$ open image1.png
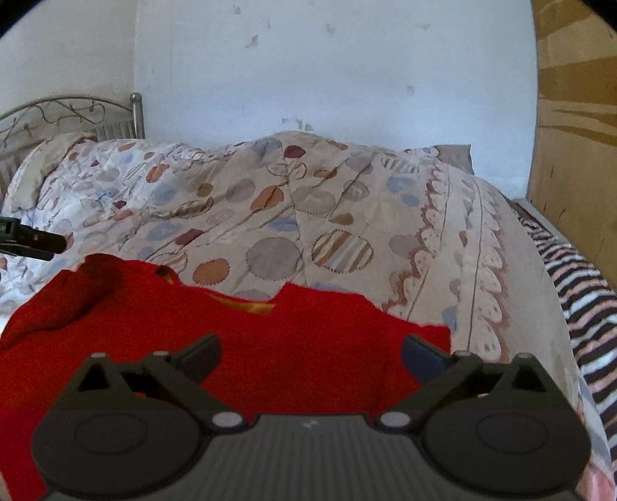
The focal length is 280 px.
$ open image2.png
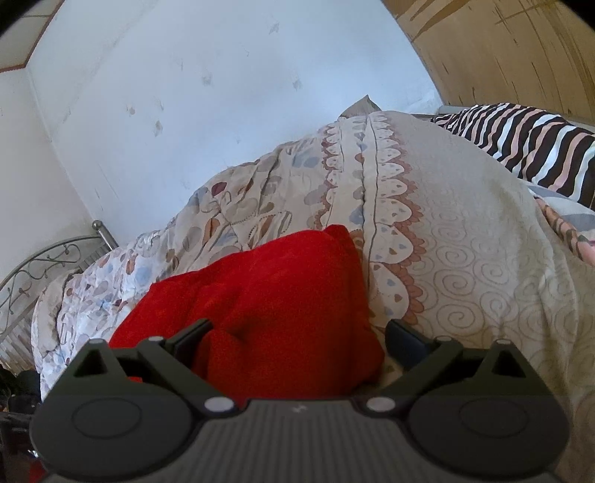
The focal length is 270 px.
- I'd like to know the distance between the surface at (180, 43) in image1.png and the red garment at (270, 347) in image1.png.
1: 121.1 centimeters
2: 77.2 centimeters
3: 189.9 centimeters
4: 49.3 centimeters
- 3
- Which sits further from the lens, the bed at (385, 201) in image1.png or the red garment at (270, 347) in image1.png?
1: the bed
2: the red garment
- 1
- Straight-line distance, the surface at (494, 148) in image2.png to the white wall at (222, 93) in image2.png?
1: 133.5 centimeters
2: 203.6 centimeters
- 1
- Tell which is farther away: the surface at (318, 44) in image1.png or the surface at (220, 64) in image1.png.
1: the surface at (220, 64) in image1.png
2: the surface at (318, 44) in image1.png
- 1
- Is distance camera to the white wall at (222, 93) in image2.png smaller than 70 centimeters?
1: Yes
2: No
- 2
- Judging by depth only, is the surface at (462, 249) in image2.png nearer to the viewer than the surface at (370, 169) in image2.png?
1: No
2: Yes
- 2
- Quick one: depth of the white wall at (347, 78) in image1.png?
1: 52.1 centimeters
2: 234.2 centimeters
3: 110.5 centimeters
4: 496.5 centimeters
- 3
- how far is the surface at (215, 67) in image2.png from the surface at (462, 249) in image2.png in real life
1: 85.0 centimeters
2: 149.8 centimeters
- 2
